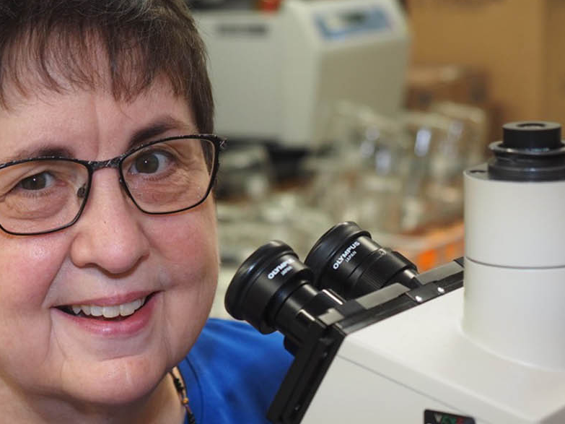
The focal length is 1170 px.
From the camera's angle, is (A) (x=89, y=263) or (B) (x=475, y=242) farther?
(A) (x=89, y=263)

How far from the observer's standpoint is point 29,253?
943 millimetres

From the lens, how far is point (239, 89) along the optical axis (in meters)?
2.90

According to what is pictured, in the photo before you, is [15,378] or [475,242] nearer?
[475,242]

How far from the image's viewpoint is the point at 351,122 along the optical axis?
278 centimetres

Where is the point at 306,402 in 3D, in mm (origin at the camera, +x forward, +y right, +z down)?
(843, 17, 138)

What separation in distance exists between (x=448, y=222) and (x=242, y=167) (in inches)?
18.7

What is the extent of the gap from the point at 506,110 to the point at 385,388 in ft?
9.14

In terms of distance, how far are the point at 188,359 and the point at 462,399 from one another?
1.77ft

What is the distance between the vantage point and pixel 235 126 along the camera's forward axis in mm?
2945

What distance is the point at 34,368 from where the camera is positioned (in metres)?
0.98

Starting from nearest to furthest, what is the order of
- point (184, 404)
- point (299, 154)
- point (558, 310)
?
1. point (558, 310)
2. point (184, 404)
3. point (299, 154)

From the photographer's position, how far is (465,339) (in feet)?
2.64

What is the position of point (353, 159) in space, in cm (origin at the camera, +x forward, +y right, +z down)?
(262, 16, -12)

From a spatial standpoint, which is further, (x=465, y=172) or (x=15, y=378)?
(x=15, y=378)

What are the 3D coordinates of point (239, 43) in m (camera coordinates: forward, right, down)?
(2.88, -0.11, -0.41)

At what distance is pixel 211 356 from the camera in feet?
4.14

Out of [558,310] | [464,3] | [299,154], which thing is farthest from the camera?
[464,3]

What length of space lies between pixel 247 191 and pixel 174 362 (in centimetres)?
161

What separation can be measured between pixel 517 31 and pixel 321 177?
45.1 inches

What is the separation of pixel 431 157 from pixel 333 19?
0.42 metres

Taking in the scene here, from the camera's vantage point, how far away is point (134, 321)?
0.99 m

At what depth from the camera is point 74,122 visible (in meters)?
0.95
